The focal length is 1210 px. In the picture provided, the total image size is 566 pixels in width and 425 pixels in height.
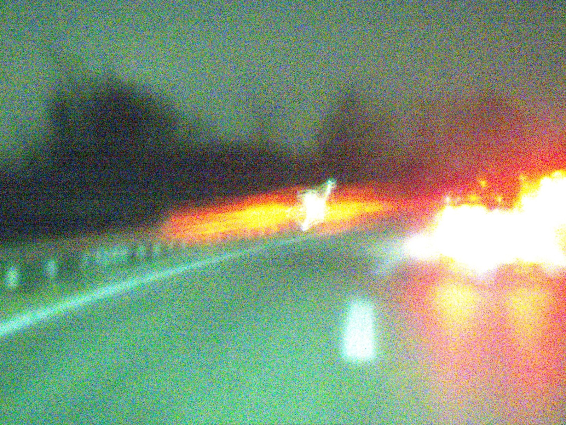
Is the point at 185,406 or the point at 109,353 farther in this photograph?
the point at 109,353

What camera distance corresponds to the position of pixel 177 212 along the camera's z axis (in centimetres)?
4470

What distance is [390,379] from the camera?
10.3 meters

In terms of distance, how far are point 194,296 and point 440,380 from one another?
346 inches

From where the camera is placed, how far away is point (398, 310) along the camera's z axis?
648 inches

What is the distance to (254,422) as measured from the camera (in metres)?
8.35

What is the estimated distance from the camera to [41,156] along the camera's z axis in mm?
45699

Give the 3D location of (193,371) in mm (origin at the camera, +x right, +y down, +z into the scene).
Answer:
(-781, 1378, 10580)

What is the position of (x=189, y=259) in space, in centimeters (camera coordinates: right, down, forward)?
(-202, 101, 2633)

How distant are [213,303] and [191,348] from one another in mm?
5008

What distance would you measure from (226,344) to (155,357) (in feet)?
4.13

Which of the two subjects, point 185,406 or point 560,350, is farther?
point 560,350

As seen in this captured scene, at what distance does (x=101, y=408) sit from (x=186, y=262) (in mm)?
16223

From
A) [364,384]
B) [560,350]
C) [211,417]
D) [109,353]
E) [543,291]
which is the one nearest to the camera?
[211,417]

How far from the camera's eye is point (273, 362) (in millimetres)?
11352

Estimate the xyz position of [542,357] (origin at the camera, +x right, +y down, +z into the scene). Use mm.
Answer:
(2529, 1409, 11839)

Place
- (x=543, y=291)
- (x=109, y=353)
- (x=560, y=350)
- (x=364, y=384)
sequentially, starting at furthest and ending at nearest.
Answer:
(x=543, y=291), (x=560, y=350), (x=109, y=353), (x=364, y=384)

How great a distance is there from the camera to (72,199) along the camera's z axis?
38.0 m

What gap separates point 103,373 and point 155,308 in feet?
17.7

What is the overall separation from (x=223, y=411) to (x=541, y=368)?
387 cm

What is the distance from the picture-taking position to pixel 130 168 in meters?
38.0

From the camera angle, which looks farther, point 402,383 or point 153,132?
point 153,132

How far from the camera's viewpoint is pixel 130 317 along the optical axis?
14977 millimetres
